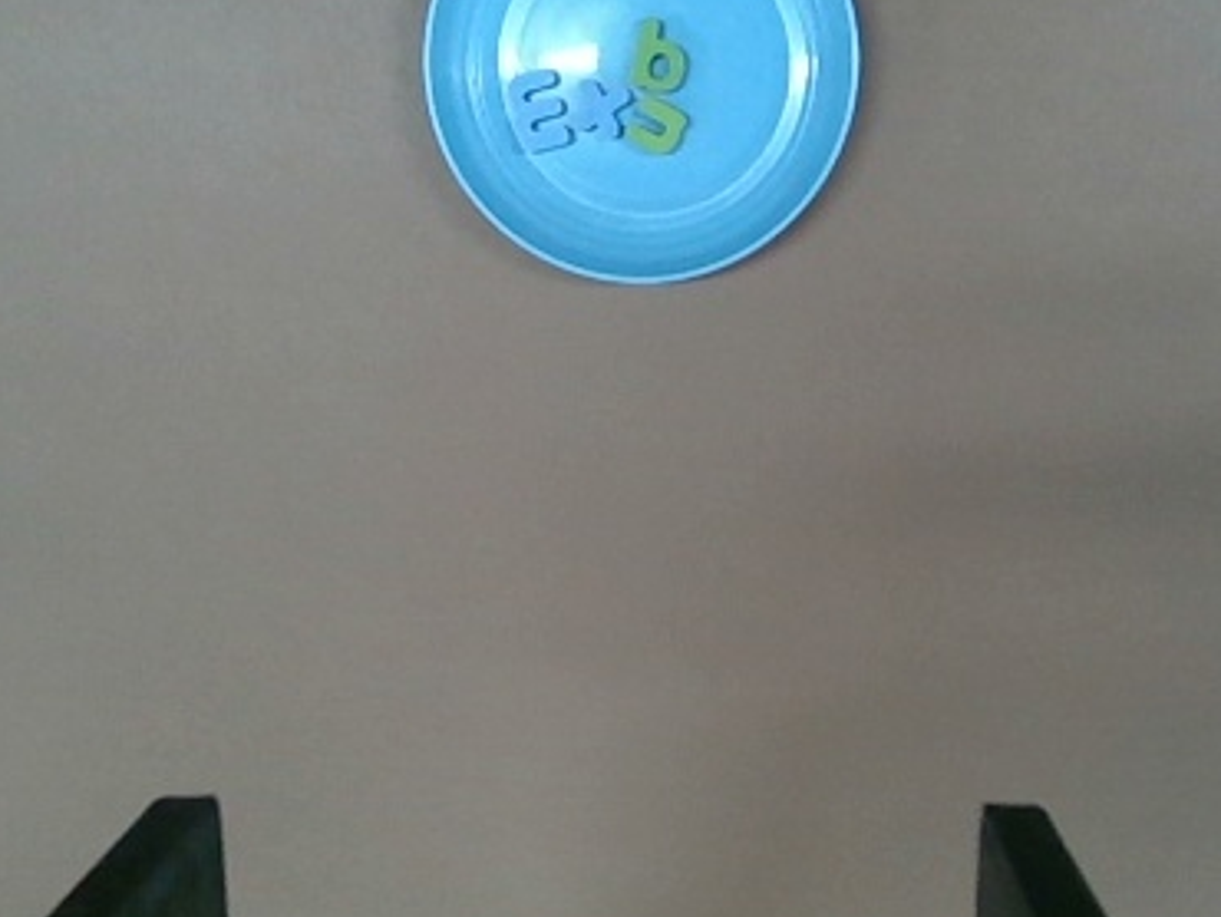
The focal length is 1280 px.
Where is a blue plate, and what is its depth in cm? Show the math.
Location: (645, 41)
Opposite edges: (427, 61), (856, 61)
Span in the image = 856 - 427 = 429 px
Real span ≈ 19.8 cm
Distance from the camera = focal length × real span / span in the image = 1280 × 19.8 / 429 = 59.1 cm
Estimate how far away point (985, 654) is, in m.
0.66
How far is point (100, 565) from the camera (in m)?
0.66
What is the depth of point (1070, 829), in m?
0.68
